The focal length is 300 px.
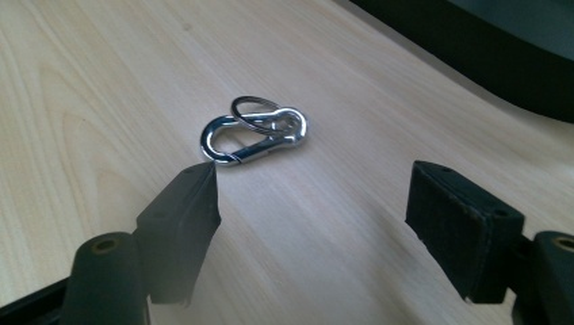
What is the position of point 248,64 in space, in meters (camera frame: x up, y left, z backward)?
(0.054, 0.021, -0.163)

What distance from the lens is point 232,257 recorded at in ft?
0.375

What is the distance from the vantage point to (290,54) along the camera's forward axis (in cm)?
16.6

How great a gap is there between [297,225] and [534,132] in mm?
120

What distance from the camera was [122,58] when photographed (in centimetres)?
16.8

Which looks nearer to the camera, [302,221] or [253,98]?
[302,221]

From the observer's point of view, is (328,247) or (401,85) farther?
(401,85)

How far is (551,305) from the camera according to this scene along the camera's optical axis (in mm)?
52

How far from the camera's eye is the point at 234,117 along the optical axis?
0.135m

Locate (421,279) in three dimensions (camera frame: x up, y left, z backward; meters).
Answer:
(-0.044, -0.050, -0.109)

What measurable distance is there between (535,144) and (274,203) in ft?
0.403

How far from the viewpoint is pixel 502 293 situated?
0.223 feet

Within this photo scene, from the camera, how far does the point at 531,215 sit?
119 mm

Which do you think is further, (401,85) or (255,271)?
(401,85)

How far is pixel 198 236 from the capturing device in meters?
0.078

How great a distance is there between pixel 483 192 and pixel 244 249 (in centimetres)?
8.3

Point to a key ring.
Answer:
[253,127]

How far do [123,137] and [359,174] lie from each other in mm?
113
